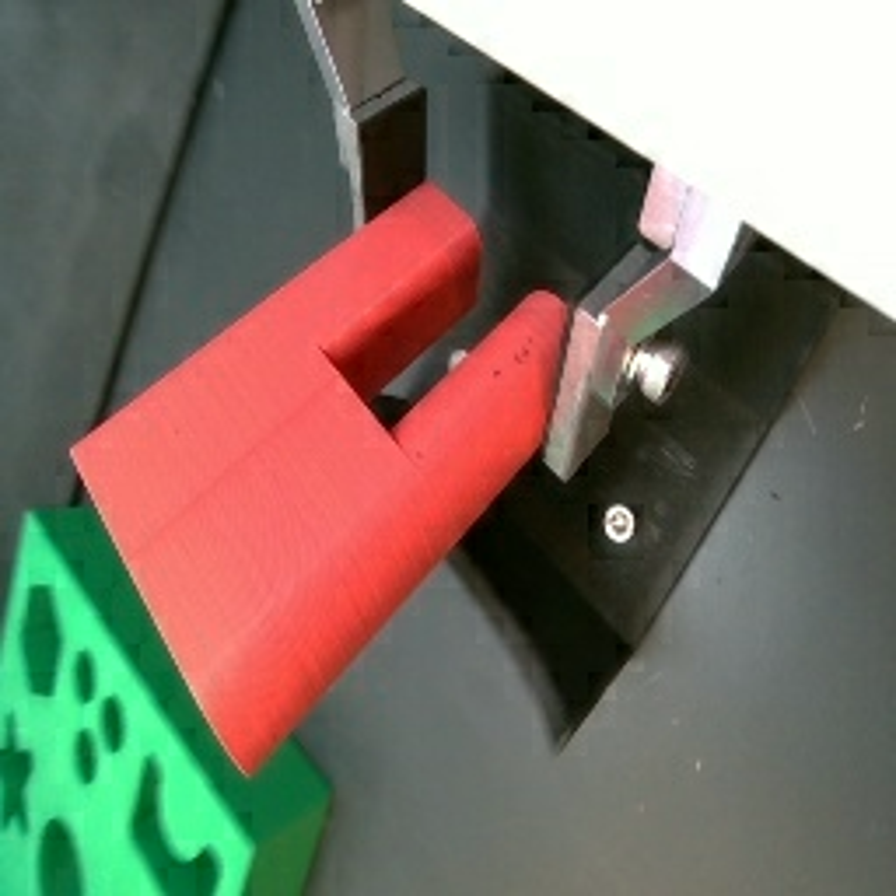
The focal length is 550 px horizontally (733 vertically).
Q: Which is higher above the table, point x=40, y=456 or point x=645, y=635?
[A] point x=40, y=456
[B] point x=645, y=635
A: A
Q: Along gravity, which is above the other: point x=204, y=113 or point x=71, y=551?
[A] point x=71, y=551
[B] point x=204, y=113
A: A
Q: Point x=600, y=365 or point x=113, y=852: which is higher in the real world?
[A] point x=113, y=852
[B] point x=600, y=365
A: B
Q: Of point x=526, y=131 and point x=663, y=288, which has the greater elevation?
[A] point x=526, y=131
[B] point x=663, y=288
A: B
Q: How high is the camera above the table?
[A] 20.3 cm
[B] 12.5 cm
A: A
